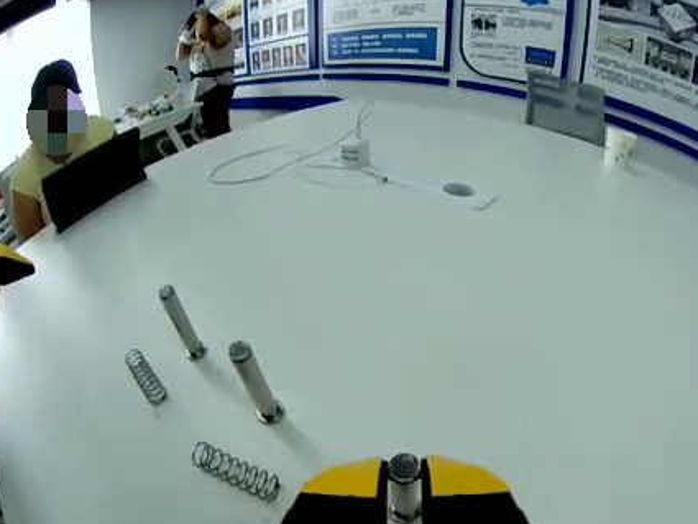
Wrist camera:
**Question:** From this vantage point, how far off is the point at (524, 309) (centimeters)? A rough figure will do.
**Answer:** 24cm.

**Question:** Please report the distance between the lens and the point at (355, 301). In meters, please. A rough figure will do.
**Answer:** 0.26m.

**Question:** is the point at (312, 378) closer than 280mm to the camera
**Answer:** Yes.

